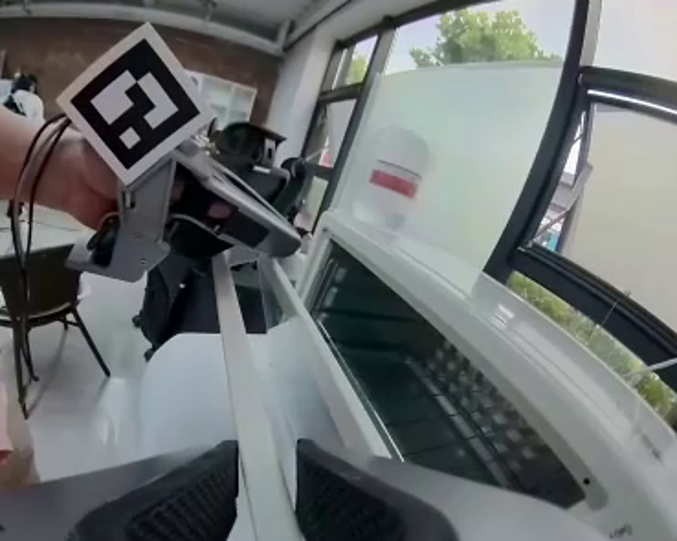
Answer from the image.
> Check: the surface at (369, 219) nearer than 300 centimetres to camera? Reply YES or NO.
YES
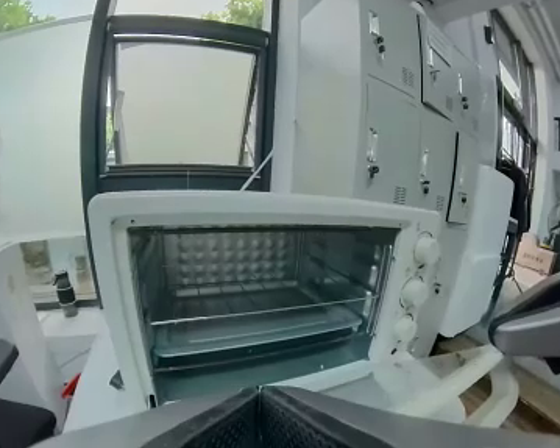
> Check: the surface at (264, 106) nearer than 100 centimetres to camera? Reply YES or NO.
NO
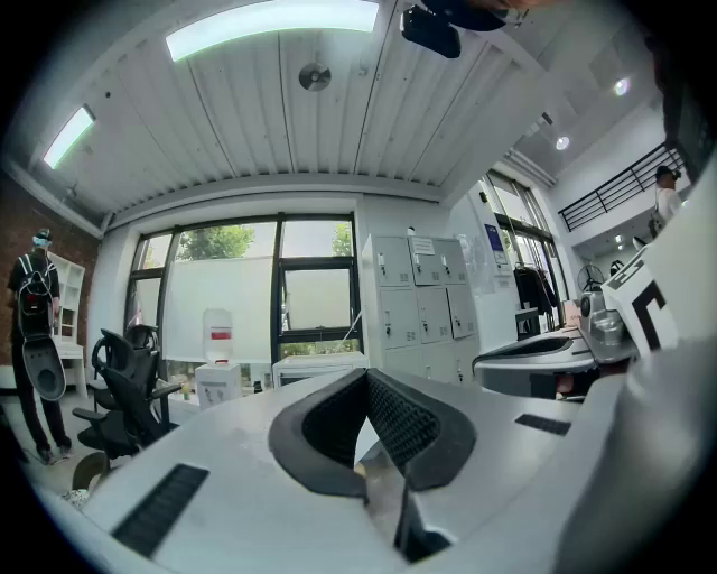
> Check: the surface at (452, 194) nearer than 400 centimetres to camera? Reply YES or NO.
YES
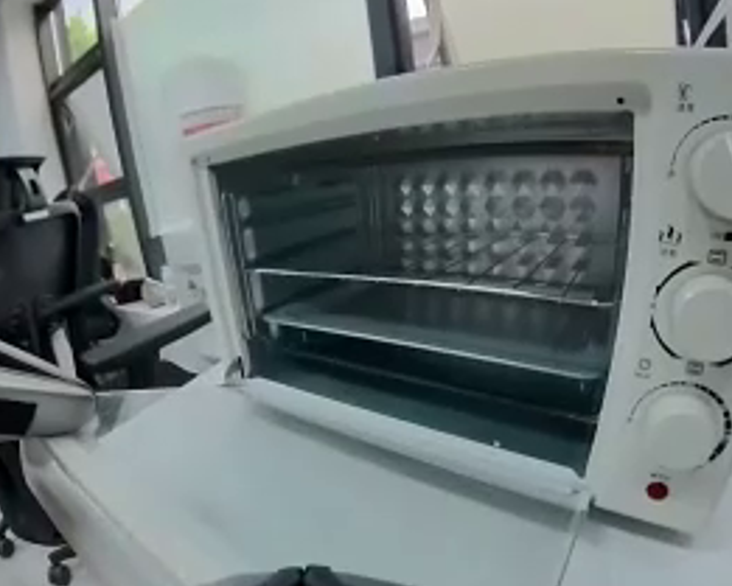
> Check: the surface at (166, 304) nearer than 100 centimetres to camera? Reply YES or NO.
NO
